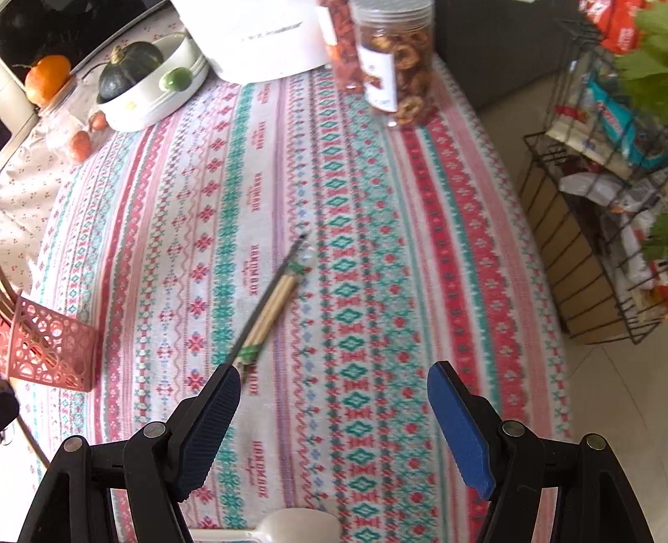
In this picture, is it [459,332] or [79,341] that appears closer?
[459,332]

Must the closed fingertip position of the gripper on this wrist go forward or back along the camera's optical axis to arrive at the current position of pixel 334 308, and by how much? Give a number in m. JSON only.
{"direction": "forward", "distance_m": 0.072}

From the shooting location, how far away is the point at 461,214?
0.676 ft

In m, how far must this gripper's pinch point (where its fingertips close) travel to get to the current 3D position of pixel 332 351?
0.06

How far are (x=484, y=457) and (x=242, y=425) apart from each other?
0.17 metres

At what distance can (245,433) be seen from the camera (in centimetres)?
18.1

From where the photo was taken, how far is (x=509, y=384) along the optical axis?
0.16 meters

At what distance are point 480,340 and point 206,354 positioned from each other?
0.19m

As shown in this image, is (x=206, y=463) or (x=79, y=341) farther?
(x=79, y=341)

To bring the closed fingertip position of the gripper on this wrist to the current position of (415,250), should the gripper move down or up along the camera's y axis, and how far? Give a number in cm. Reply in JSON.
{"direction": "up", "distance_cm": 5.7}

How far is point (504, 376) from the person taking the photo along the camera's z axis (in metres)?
0.16

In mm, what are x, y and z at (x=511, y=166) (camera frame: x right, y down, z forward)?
(366, -237, 521)

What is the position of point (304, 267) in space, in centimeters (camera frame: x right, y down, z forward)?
(-2.2, -0.9, 21.7)

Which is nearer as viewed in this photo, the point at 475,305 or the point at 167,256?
the point at 475,305

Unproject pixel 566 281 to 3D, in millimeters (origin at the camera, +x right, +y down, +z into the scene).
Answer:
(349, 2, 359)

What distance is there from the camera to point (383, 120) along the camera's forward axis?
0.25m

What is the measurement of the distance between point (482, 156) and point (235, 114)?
26.2cm

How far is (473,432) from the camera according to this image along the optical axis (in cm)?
7.1

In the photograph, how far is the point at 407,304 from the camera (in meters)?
0.19

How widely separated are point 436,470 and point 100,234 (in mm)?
399

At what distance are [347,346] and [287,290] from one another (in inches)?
2.23

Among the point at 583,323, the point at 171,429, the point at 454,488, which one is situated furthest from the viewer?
the point at 583,323

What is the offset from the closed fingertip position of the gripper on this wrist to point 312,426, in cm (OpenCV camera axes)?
(-1.5, 5.6, 4.7)

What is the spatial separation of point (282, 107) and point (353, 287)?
0.710ft

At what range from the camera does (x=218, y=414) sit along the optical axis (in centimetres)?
9.1

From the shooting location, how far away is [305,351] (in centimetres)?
19.5

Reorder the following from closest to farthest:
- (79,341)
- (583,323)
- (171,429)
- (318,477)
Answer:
(171,429), (318,477), (79,341), (583,323)
